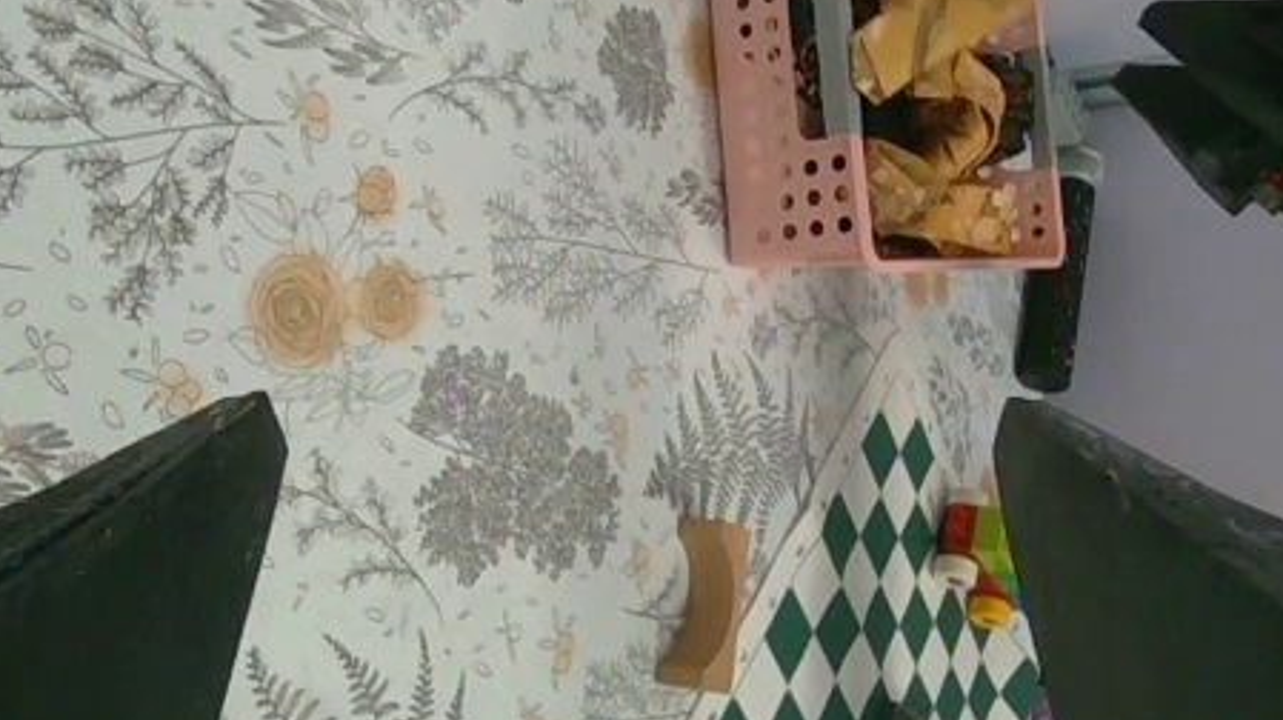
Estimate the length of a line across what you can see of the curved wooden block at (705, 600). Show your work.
Real size ≈ 7.4 cm
Edges: (693, 686), (717, 521)
Size in pixels = √((717 - 693)² + (686 - 521)²) = 167 px
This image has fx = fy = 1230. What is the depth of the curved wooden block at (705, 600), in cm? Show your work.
Depth = focal length · real size / size in pixels = 1230 · 7.4 / 167 = 54.5 cm
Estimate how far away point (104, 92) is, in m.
0.36
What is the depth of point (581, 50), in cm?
55.0
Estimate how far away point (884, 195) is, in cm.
67.2
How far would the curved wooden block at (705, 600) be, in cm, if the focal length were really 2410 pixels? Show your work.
Depth = focal length · real size / size in pixels = 2410 · 7.4 / 167 = 106.8 cm
